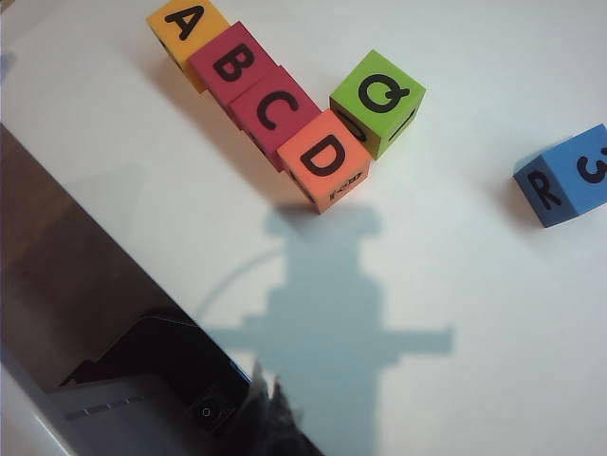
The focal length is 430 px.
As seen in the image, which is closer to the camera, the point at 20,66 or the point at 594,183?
the point at 594,183

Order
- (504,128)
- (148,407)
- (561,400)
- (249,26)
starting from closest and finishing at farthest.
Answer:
(561,400) < (504,128) < (249,26) < (148,407)

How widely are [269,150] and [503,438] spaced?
27.5 centimetres

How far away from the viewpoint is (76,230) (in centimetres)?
118.7

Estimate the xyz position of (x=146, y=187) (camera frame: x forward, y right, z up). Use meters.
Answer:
(0.372, -0.140, 0.034)

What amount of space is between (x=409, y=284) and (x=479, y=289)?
5.4 cm

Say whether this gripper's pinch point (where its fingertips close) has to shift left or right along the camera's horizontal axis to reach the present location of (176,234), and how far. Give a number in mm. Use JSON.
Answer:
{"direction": "left", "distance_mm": 102}

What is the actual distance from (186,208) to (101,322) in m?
0.93

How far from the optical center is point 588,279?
0.34 meters

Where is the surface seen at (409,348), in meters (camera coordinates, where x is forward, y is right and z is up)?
(0.337, 0.078, -0.095)

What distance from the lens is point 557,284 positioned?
0.34 m

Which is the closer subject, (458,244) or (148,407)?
(458,244)

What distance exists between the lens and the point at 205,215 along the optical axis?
365 millimetres

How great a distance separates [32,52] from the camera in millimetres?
402

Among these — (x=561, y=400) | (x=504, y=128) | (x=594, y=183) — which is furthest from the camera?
(x=504, y=128)

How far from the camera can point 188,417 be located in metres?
0.88

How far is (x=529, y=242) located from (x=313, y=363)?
0.20 meters

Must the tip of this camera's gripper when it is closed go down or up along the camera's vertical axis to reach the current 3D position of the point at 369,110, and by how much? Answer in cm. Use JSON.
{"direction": "up", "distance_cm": 12.3}

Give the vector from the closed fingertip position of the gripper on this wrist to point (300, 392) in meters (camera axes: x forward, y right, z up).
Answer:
(0.240, 0.002, -0.092)

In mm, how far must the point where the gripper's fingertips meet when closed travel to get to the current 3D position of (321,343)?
253

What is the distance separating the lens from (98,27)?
0.40 metres

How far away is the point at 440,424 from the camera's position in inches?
12.86

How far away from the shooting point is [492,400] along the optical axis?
32.7 centimetres

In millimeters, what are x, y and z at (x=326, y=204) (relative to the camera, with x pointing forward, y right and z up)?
(345, 14, 18)

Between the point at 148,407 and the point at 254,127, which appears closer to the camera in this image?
the point at 254,127

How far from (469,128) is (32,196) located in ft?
4.06

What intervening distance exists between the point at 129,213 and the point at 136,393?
21.49 inches
